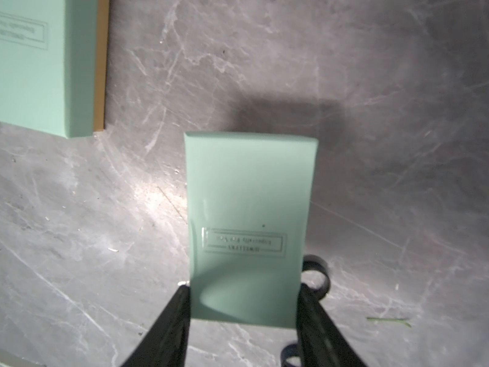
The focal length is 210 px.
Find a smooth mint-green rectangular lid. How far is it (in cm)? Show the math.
Position in the image: (249, 172)
Opposite edges: (188, 223), (305, 232)
Apparent size = √((305 - 188)² + (232 - 223)²) = 117 px
Actual size ≈ 4.7 cm
Distance from the camera = focal length × actual size / apparent size = 210 × 4.7 / 117 = 8.4 cm
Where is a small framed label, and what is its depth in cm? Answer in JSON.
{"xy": [6, 27], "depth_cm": 8.8}
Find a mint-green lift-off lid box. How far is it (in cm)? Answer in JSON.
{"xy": [35, 46], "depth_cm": 8.8}
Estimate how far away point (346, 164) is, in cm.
11.4
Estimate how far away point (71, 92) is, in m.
0.094
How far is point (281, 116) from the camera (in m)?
0.112
